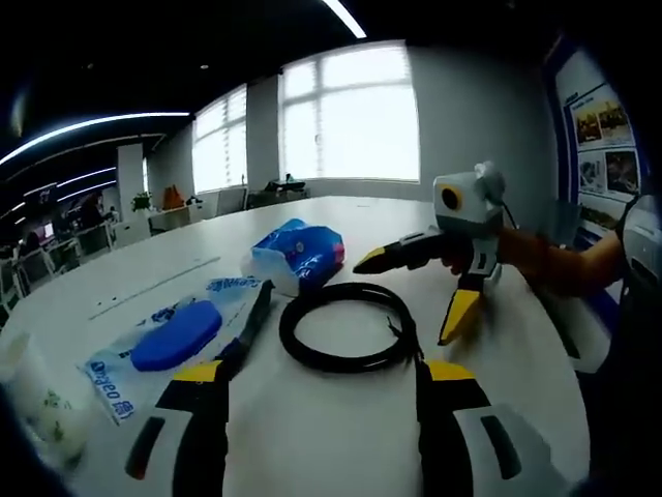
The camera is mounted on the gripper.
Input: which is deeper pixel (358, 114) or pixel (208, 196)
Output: pixel (208, 196)
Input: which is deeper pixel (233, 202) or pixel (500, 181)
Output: pixel (233, 202)
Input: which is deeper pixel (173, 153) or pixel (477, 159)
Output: pixel (173, 153)
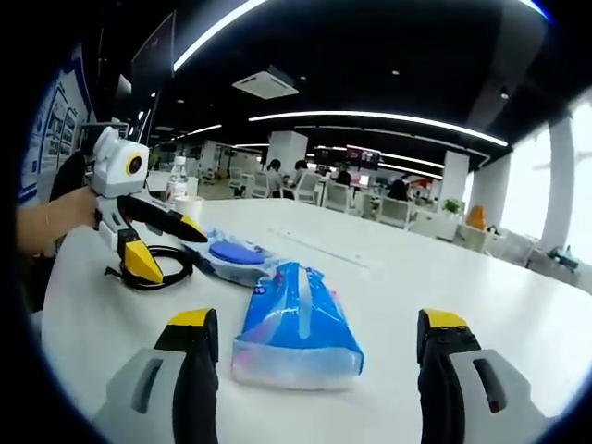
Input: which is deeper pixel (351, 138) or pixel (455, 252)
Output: pixel (351, 138)
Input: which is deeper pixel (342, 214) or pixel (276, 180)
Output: pixel (276, 180)
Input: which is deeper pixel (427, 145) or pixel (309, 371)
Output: pixel (427, 145)
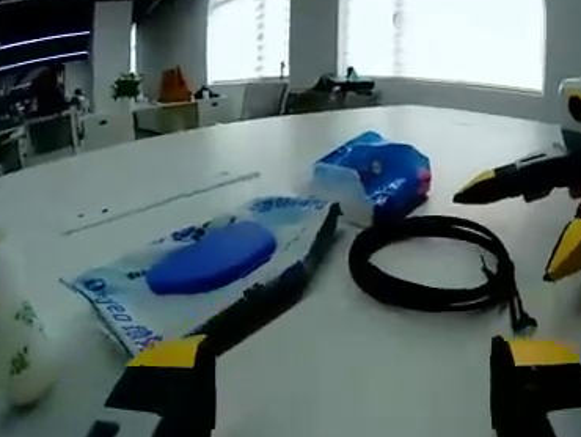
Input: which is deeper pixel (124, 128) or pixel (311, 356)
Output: pixel (124, 128)
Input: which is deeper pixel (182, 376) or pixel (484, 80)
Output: pixel (484, 80)
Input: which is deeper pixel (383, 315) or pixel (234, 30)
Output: pixel (234, 30)
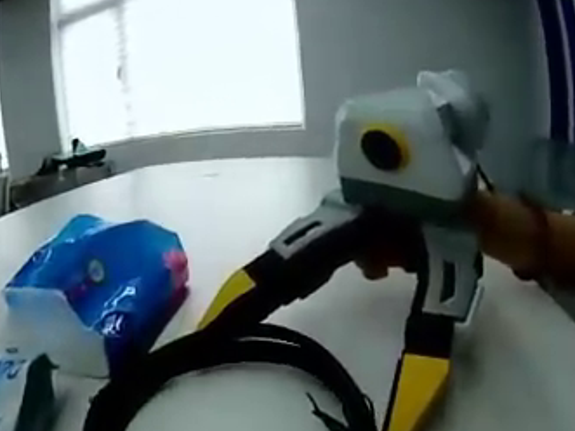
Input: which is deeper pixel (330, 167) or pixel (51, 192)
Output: pixel (51, 192)
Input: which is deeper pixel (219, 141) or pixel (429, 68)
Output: pixel (219, 141)
